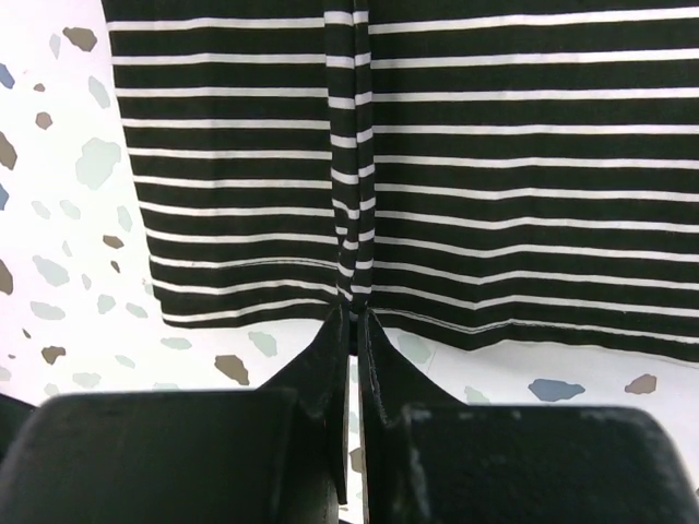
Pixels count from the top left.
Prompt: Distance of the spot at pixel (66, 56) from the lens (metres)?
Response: approx. 0.156 metres

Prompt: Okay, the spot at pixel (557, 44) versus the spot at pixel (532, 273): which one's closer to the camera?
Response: the spot at pixel (557, 44)

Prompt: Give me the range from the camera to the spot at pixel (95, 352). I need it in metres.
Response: approx. 0.222 metres

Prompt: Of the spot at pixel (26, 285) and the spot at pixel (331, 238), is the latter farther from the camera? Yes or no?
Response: no

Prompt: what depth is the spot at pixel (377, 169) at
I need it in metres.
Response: approx. 0.143 metres

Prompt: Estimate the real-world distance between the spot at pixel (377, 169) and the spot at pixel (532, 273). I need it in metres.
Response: approx. 0.064 metres

